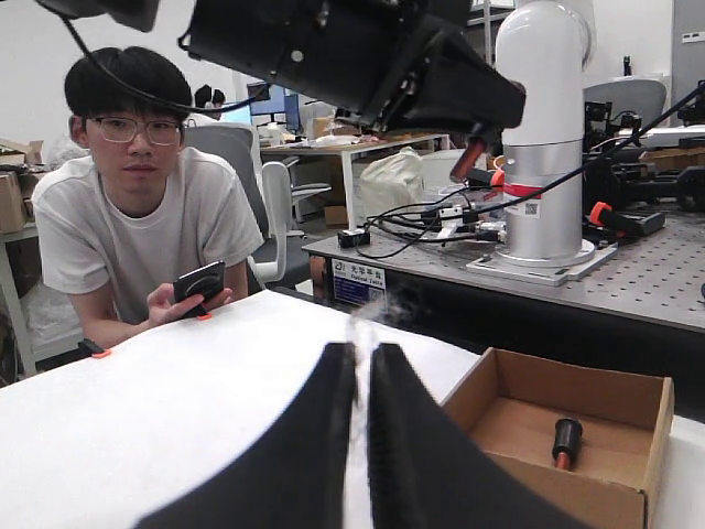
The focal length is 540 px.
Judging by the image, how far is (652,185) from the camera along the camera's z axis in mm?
871

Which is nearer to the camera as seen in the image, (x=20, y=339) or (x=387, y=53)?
(x=387, y=53)

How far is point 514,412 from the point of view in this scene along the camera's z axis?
1.569 ft

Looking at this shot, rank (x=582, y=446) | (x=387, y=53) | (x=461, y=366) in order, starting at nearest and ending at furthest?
(x=387, y=53), (x=582, y=446), (x=461, y=366)

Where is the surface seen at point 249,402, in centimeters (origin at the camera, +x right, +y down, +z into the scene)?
(-11.5, 16.3, 54.3)

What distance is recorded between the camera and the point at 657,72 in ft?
13.23

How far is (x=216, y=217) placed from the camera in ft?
3.40

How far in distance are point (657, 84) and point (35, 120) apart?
3.21m

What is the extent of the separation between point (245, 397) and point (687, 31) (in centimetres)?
420.2

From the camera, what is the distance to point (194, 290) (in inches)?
29.90

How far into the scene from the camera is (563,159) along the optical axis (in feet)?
2.06

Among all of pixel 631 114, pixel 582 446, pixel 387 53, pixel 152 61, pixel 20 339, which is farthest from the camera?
pixel 20 339

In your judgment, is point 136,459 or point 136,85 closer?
point 136,459

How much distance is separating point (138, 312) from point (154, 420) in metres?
0.56

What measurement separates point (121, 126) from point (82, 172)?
16.2cm

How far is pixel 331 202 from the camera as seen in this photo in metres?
3.49

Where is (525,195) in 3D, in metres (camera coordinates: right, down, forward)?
(0.196, -0.056, 0.645)

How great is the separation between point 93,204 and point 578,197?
78.9 centimetres

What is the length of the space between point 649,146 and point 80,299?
1182mm

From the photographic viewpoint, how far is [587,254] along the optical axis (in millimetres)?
657

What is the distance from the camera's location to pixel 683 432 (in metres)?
0.43

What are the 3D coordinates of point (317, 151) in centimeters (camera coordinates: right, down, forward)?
(-25.8, -51.5, 303.6)
